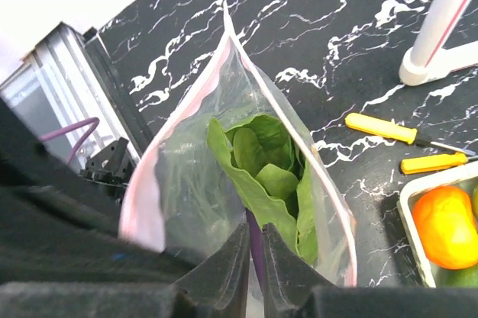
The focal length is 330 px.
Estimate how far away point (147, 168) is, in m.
0.121
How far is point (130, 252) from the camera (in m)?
0.112
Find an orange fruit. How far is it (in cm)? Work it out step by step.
Location: (443, 216)
Opposite edges: (436, 188), (458, 268)
Span in the image = sqrt((458 - 436)**2 + (268 - 188)**2) = 83 px
Real span ~ 7.9 cm
Distance = focal length * real span / span in the image = 330 * 7.9 / 83 = 31.4 cm
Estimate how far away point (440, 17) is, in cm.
26.7
